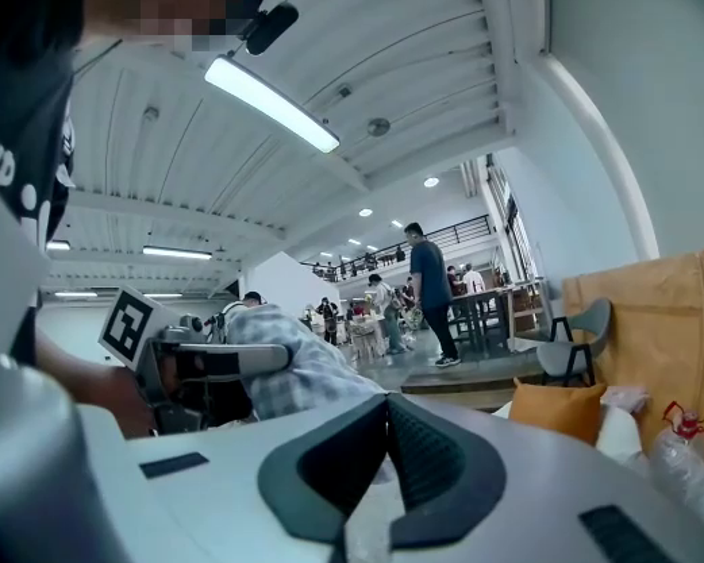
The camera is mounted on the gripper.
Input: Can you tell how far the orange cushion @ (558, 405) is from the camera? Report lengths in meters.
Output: 0.40 m.
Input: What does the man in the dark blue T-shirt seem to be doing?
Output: standing or walking
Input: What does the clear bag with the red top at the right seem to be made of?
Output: thin plastic
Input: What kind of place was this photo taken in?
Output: a large indoor hall with an upper level
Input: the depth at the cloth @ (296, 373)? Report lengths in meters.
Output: 0.19 m.
